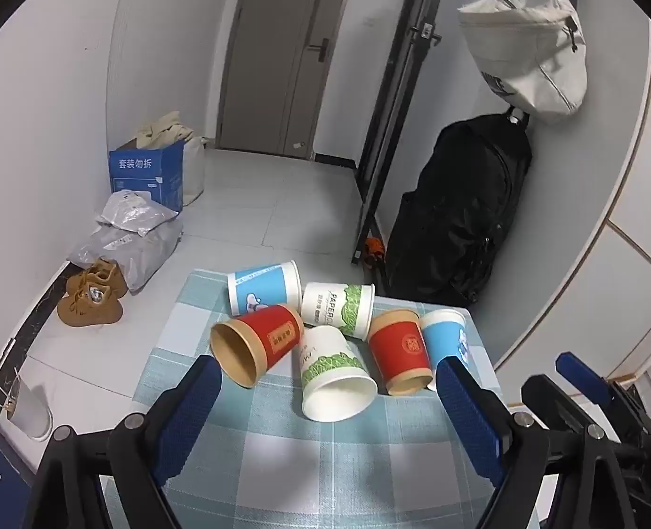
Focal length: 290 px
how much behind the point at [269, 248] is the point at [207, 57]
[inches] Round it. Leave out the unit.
17
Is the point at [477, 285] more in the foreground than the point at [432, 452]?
nope
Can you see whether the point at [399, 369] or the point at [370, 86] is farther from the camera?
point at [370, 86]
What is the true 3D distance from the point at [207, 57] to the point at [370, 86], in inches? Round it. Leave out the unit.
51
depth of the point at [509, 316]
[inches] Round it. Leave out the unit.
18
